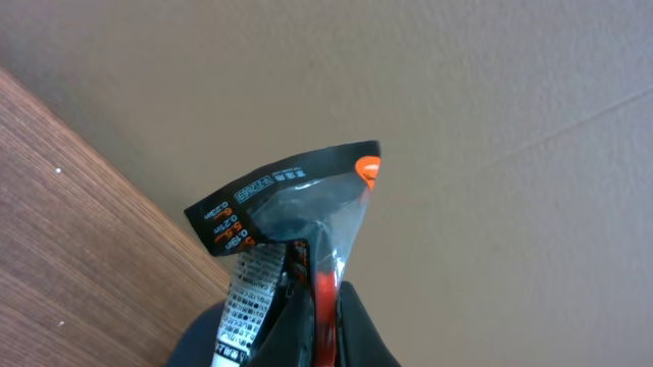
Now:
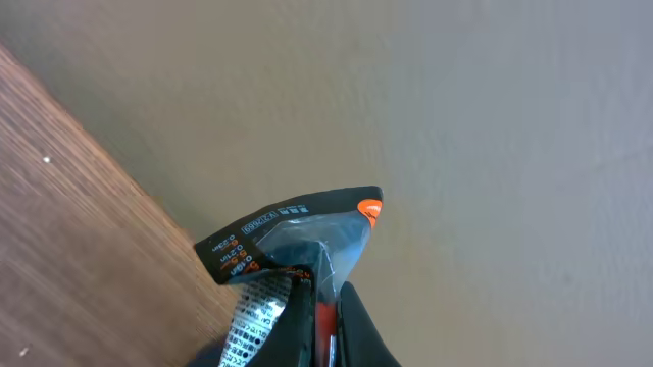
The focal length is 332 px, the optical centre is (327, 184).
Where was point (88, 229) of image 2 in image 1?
[98, 226]
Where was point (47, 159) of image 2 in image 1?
[59, 170]
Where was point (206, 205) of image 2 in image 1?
[195, 200]
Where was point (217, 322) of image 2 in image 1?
[210, 297]
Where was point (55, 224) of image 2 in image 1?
[72, 223]
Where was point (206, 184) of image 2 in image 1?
[194, 182]
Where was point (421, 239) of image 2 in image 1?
[379, 219]
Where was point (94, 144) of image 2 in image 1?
[95, 153]
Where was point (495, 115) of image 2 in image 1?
[429, 117]
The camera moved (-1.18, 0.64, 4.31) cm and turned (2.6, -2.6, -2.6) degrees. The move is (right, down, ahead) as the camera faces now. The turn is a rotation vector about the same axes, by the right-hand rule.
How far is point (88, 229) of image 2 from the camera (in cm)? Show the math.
In image 1: (98, 226)
Lens distortion: small
Corrected for the turn = (98, 226) rotated by (-2.6, 2.6, 2.6) degrees = (116, 230)
Disparity in x = 116 - 88 = 28 px
Pixels from centre = 116 - 327 = -211 px
Depth = (focal length * move right - pixels from centre * move ahead) / disparity = (332 * (-1.18) - (-211) * 4.31) / 28 = (-391.76 - (-909.41)) / 28 = 517.65 / 28 = 18.5 cm
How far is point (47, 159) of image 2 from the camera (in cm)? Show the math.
In image 1: (59, 170)
Lens distortion: small
Corrected for the turn = (59, 170) rotated by (-2.6, 2.6, 2.6) degrees = (84, 174)
Disparity in x = 84 - 47 = 37 px
Pixels from centre = 84 - 327 = -243 px
Depth = (focal length * move right - pixels from centre * move ahead) / disparity = (332 * (-1.18) - (-243) * 4.31) / 37 = (-391.76 - (-1047.33)) / 37 = 655.57 / 37 = 17.7 cm
